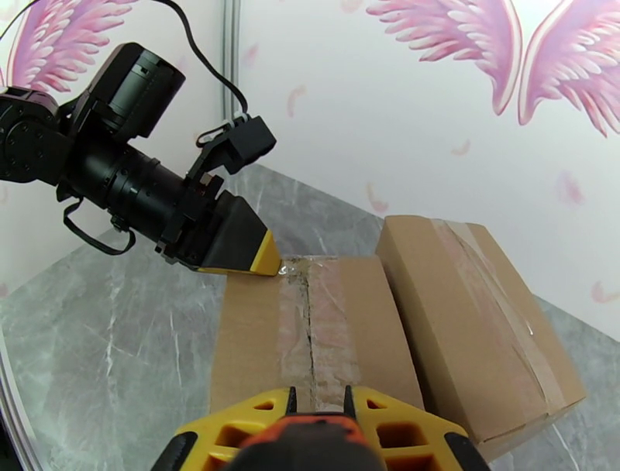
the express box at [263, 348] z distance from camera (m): 0.199
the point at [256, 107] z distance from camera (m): 0.704
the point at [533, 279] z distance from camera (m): 0.480
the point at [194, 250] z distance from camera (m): 0.229
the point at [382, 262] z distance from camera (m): 0.302
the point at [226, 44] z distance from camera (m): 0.632
